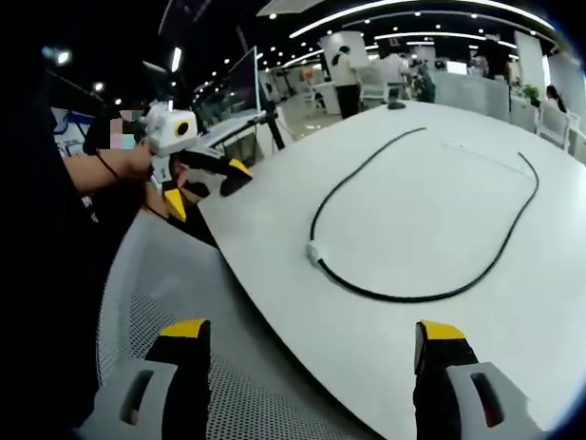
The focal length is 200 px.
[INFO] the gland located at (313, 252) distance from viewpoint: 27 cm
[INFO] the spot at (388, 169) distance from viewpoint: 38 cm
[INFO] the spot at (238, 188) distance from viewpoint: 53 cm
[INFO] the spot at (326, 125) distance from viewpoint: 342 cm
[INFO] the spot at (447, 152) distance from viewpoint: 37 cm
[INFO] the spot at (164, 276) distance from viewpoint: 22 cm
